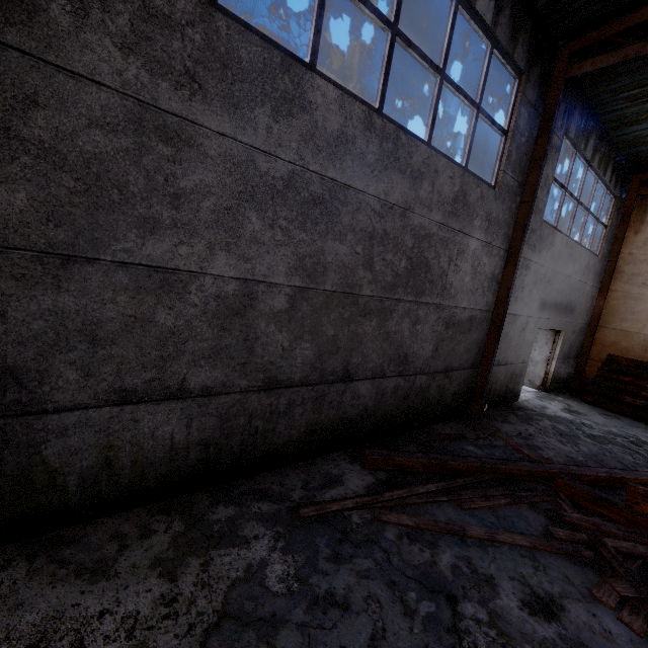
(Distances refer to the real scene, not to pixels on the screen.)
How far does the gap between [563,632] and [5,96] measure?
19.9 ft

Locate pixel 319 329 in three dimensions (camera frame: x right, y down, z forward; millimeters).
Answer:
(-61, 75, 4340)

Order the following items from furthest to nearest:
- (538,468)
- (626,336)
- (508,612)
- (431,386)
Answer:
(626,336) > (431,386) > (538,468) > (508,612)

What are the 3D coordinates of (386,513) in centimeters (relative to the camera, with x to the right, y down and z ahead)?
(74, 226, 385)

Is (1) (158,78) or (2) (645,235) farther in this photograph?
(2) (645,235)

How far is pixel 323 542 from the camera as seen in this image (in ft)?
11.0

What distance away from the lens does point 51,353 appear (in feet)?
8.75

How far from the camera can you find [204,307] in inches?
132

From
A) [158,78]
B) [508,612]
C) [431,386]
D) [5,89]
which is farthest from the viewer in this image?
[431,386]

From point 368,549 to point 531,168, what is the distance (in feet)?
25.0

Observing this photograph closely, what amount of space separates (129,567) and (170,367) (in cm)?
172

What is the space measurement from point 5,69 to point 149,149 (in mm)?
905

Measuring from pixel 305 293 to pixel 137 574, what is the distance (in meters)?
3.13

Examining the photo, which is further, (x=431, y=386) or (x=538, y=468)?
(x=431, y=386)

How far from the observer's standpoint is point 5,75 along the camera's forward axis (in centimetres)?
219

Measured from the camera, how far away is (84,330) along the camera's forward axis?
109 inches

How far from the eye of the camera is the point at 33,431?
8.91 ft

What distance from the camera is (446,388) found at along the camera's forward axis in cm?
676

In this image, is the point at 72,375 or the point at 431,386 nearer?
the point at 72,375

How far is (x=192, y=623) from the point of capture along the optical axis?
7.96 ft

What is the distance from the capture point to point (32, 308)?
2537mm

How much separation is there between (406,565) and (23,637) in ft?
10.0

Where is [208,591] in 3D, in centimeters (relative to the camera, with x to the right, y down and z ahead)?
(-96, 221, 267)
